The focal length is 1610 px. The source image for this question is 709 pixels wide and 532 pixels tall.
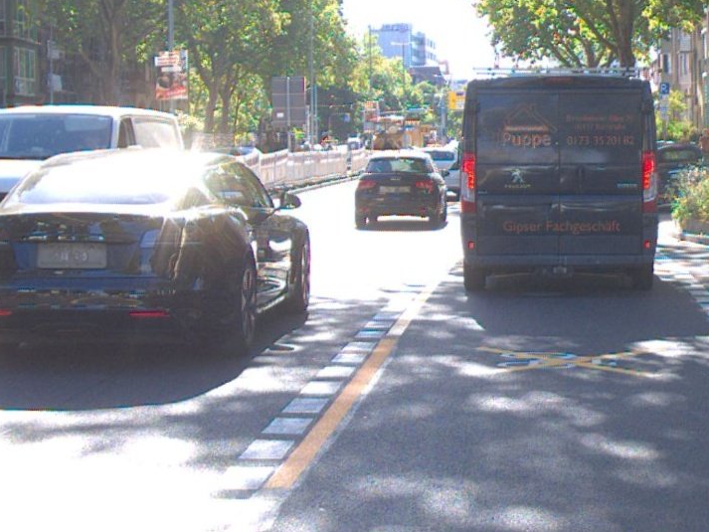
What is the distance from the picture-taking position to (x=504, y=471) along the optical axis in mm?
7682

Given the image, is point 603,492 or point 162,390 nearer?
point 603,492

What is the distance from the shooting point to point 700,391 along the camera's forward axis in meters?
10.0

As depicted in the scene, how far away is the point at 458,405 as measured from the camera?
9.69 m

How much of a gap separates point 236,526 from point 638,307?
8697 millimetres

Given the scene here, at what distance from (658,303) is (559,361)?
3.95 m

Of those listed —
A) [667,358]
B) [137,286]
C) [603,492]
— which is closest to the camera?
[603,492]

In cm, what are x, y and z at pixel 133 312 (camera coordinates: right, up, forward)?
(-139, -28, 1057)

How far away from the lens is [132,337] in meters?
10.6

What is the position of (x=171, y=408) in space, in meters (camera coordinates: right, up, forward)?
(-1.03, -0.77, 9.52)

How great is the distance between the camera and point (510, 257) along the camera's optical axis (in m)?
15.8

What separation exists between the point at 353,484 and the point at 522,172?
859 centimetres

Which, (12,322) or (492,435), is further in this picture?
(12,322)

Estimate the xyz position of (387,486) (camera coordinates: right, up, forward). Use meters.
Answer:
(0.15, -0.96, 7.45)

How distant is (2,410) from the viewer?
959cm

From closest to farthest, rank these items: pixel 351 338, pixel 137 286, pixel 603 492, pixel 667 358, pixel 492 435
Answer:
pixel 603 492 → pixel 492 435 → pixel 137 286 → pixel 667 358 → pixel 351 338

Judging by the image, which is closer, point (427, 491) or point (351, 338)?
point (427, 491)

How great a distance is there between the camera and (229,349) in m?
11.3

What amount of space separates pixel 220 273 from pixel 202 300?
449mm

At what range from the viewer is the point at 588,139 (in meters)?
15.6

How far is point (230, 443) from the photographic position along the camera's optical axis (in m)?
8.35

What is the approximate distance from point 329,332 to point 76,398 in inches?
140

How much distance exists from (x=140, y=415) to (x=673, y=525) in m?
3.77
